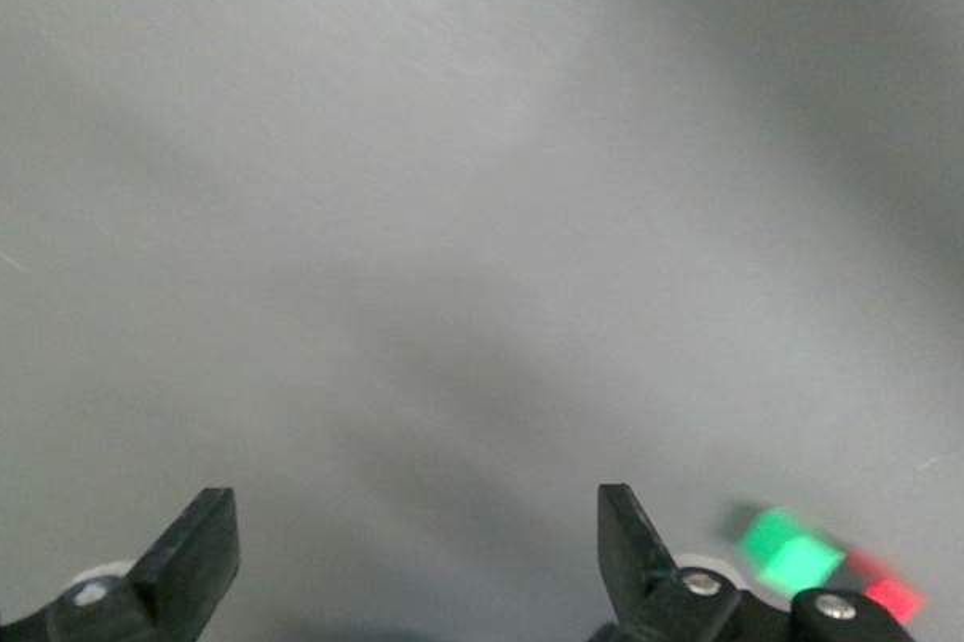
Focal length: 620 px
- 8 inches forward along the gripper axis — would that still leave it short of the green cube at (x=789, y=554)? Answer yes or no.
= Yes
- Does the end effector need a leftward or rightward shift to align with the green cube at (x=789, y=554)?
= right
